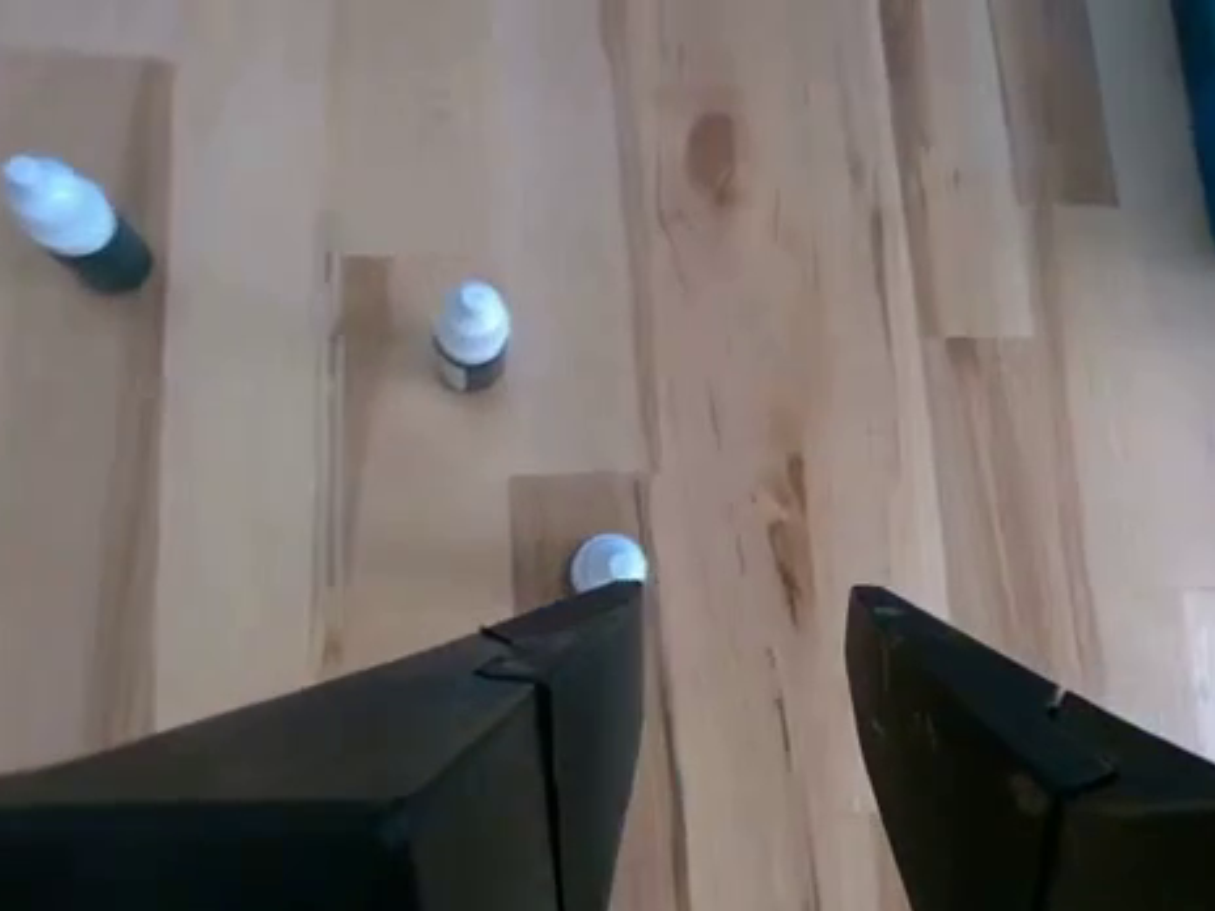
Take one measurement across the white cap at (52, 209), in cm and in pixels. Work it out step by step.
Physical size ≈ 1.7 cm
Opposite edges: (35, 238), (75, 174)
Size in the image = sqrt((75 - 35)^2 + (238 - 174)^2) = 75 px
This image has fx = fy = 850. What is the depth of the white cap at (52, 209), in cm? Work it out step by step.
Depth = focal length * physical size / size in the image = 850 * 1.7 / 75 = 19.3 cm
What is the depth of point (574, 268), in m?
0.25
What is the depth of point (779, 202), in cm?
27.3
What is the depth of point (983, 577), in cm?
26.6
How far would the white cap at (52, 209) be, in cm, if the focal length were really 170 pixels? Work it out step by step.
Depth = focal length * physical size / size in the image = 170 * 1.7 / 75 = 3.9 cm
